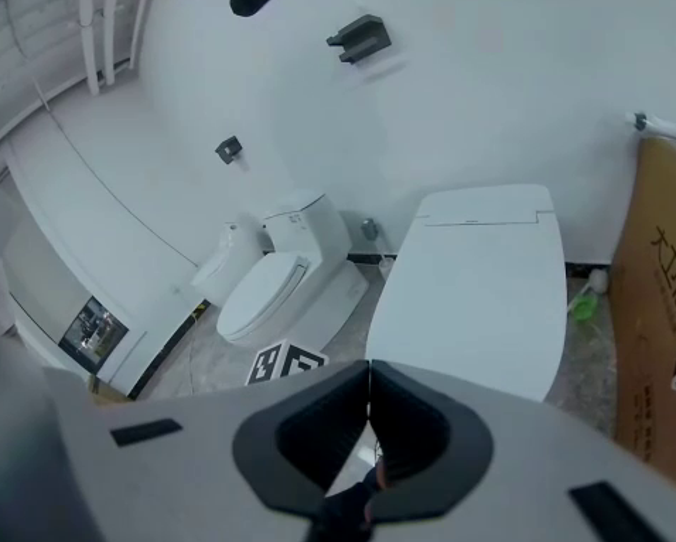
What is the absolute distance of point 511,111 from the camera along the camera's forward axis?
1.336ft

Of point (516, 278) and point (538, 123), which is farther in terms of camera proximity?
point (538, 123)

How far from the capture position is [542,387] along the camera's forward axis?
20.3 cm

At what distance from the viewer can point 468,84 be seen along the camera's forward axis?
1.401ft

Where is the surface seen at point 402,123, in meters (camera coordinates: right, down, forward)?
(0.218, -0.529, 0.643)

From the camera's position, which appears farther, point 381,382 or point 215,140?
point 215,140

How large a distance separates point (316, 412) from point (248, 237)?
1.86 m

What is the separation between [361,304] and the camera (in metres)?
1.18

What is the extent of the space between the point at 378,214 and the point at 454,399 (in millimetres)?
1038

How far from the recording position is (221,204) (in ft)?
6.80

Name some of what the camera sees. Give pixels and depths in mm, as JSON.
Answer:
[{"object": "lid", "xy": [478, 283], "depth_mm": 372}]

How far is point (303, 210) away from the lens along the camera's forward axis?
86.3cm

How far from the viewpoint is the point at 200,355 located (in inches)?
68.79

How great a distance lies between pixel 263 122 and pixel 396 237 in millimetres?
953

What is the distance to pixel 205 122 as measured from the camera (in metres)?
1.25

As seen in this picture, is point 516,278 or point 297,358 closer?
point 297,358

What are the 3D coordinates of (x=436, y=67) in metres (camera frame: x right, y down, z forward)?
(0.276, -0.618, 0.443)

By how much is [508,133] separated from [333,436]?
0.81 metres
